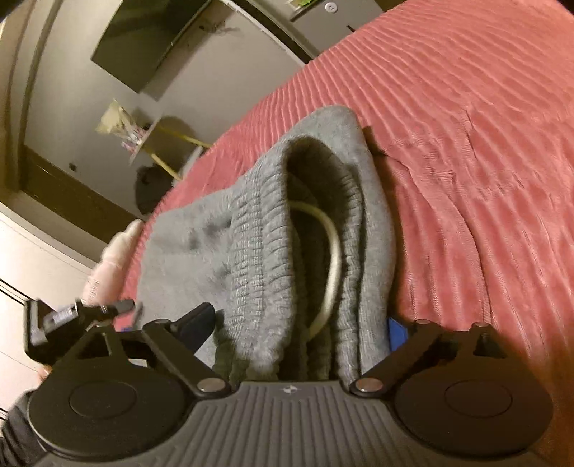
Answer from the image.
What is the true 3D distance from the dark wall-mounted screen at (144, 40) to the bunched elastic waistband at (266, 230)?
2054 millimeters
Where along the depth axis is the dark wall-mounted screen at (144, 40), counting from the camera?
1246 millimeters
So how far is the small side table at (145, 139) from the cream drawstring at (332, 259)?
2087 millimeters
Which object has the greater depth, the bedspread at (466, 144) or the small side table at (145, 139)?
The small side table
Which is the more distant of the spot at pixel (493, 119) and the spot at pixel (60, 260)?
The spot at pixel (60, 260)
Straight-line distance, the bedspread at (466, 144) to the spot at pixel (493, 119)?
33 millimeters
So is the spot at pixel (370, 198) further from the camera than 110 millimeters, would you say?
Yes
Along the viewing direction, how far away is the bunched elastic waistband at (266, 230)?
139 millimeters
